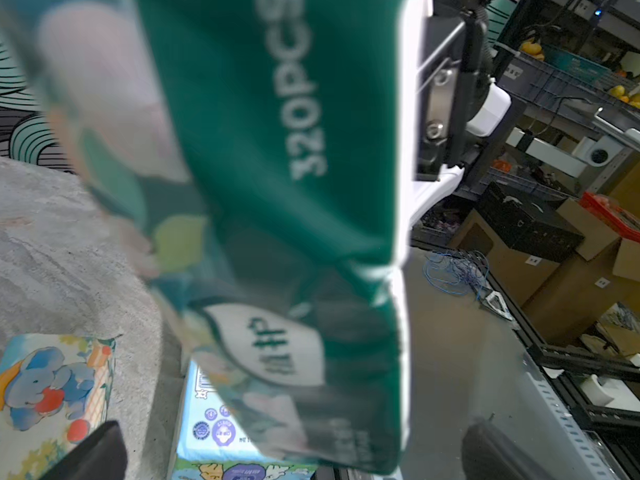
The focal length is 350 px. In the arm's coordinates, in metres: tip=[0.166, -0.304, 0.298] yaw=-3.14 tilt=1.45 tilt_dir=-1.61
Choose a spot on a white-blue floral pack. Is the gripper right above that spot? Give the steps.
White-blue floral pack: pixel (215, 454)
Spot straight below the gripper: (294, 428)
Offset right in the image ≈ 0.001 m
Offset up in the image ≈ 0.101 m, ignoring height (the point only appears below the landing spot because of the viewpoint)
Image right, in the arm's axes = (cos(yaw), sin(yaw)) = (cos(-3.14), sin(-3.14)) = (-1.000, -0.002)
Image up, in the arm's axes = (-sin(yaw), cos(yaw)) = (0.002, -1.000)
Move = offset right × image right + offset up × image up = 0.001 × (-1.000, -0.002) + 0.101 × (0.002, -1.000) = (-0.001, -0.101) m
Target = tip + move = (0.166, -0.304) + (-0.001, -0.101) = (0.165, -0.405) m
Distance to move = √((-0.001)² + (-0.101)²) = 0.101 m
Lined up (within 0.02 m)? 0.101 ≥ 0.02, so no
